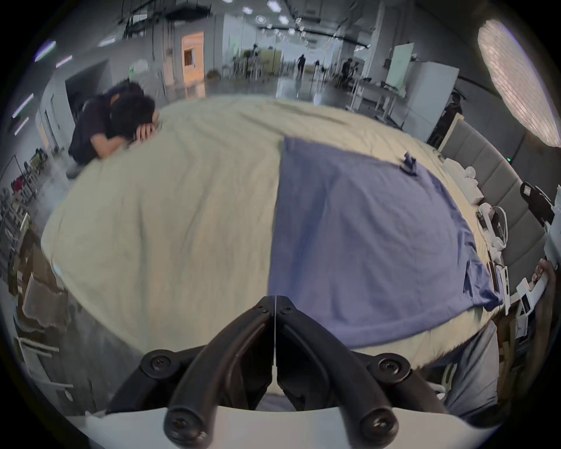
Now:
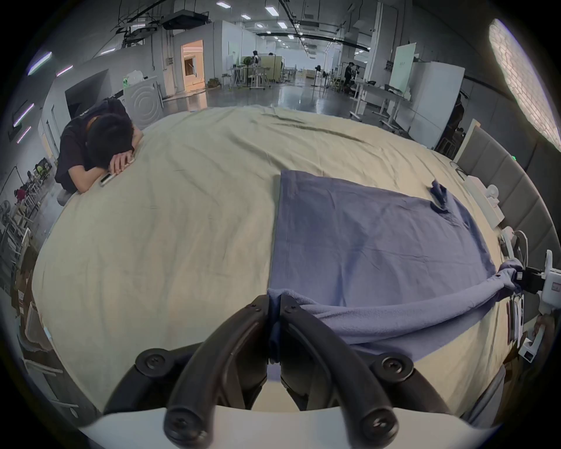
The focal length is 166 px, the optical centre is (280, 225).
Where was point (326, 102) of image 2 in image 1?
[323, 96]
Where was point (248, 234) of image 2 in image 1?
[262, 167]
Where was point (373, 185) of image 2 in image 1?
[351, 151]
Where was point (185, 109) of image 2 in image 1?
[185, 99]
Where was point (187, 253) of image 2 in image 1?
[219, 177]
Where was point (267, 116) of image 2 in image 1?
[270, 104]
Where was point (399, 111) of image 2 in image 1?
[394, 107]
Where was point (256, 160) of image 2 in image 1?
[264, 131]
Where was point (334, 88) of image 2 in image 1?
[332, 83]
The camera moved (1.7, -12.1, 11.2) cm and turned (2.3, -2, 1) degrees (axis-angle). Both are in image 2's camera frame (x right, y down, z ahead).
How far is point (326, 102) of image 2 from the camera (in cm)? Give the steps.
In image 1: (323, 96)
Lens distortion: too large to triangulate
Estimated depth ≈ 317.6 cm
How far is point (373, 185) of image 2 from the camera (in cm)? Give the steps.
In image 1: (351, 151)
Lens distortion: too large to triangulate
Estimated depth ≈ 33.5 cm
